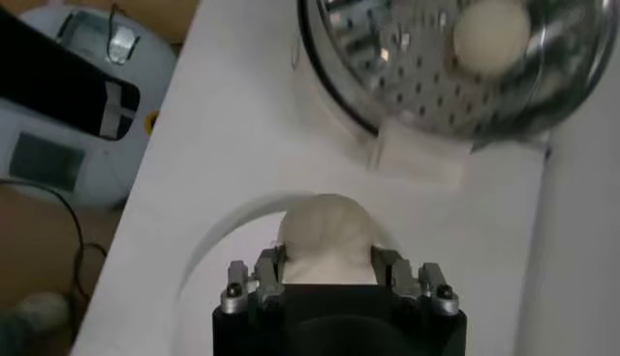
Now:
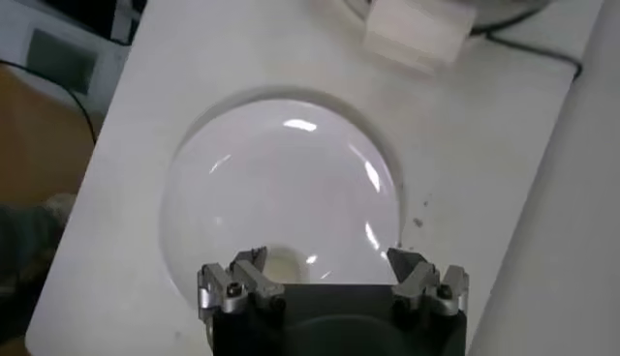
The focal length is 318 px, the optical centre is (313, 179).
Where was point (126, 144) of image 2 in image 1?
[135, 269]
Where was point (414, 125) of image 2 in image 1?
[414, 216]
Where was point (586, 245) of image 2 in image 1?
[596, 322]
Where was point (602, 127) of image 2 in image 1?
[581, 204]
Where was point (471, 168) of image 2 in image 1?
[472, 251]
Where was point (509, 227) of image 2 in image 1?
[516, 304]
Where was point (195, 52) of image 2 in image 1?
[202, 171]
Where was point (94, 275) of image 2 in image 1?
out of view
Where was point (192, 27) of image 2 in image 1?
[198, 147]
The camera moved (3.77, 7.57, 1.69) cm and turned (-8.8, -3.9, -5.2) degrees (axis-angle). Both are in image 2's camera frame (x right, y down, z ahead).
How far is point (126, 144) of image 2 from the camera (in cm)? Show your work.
In image 1: (135, 269)
Lens distortion: small
Corrected for the turn = (135, 269) rotated by (8.8, 3.9, 5.2) degrees = (162, 202)
Parallax in y = 202 - 144 = 58 px
Pixels from centre = 202 - 179 = 23 px
Depth = (focal length * move down - pixels from centre * move ahead) / parallax = (318 * 7.57 - 23 * 1.69) / 58 = (2407.26 - 38.87) / 58 = 2368.39 / 58 = 40.8 cm
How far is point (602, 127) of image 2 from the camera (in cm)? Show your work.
In image 1: (581, 204)
Lens distortion: small
Corrected for the turn = (581, 204) rotated by (8.8, 3.9, 5.2) degrees = (617, 182)
Parallax in y = 182 - 127 = 55 px
Pixels from centre = 182 - 179 = 3 px
Depth = (focal length * move down - pixels from centre * move ahead) / parallax = (318 * 7.57 - 3 * 1.69) / 55 = (2407.26 - 5.07) / 55 = 2402.19 / 55 = 43.7 cm
